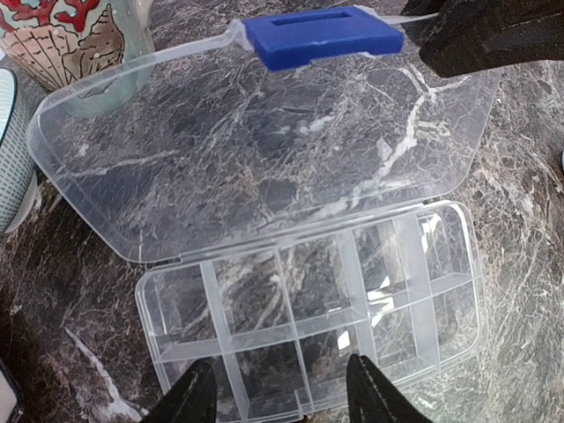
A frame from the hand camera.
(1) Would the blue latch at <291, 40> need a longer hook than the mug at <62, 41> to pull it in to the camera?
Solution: No
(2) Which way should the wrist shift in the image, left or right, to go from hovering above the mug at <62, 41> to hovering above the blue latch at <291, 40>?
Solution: Right
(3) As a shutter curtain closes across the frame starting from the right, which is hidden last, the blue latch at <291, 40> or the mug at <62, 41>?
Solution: The mug
